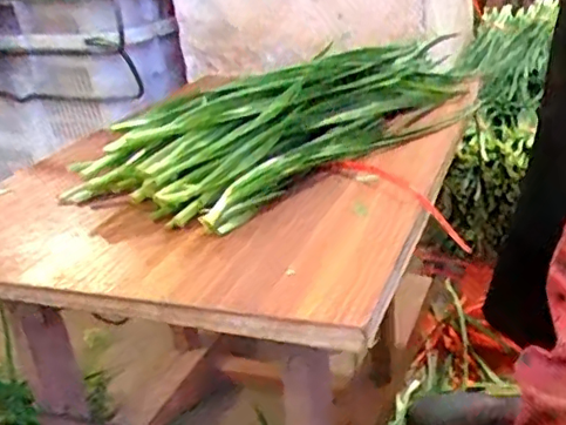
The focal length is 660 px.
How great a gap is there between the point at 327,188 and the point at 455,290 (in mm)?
403

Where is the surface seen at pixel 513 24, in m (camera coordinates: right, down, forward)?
(0.490, -0.400, 1.381)

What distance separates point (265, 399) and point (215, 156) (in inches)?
14.54

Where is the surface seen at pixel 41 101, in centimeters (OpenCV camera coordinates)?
(-39.9, -18.4, 111.7)

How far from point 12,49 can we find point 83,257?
66.9 centimetres

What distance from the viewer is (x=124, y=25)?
989 mm

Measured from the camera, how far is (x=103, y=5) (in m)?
0.95

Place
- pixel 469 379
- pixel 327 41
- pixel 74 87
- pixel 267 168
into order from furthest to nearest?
pixel 74 87, pixel 327 41, pixel 469 379, pixel 267 168

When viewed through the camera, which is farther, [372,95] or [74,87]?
[74,87]

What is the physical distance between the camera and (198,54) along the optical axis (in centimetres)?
101.7

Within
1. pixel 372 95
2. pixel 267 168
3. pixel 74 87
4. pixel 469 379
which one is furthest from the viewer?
pixel 74 87

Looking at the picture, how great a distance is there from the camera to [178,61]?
1125 mm

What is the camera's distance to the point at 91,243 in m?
0.47

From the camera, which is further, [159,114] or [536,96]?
[536,96]

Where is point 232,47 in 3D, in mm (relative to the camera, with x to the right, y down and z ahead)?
(-77, -253, 1020)

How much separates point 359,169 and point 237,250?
0.496 feet

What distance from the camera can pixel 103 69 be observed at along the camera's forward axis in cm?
101.2

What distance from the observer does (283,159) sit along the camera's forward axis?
20.85 inches

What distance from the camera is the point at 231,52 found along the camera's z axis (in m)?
1.02

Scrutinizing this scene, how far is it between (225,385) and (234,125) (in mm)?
345

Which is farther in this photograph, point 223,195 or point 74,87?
point 74,87

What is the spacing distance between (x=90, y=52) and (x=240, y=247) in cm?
67.2

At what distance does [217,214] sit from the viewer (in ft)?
1.50
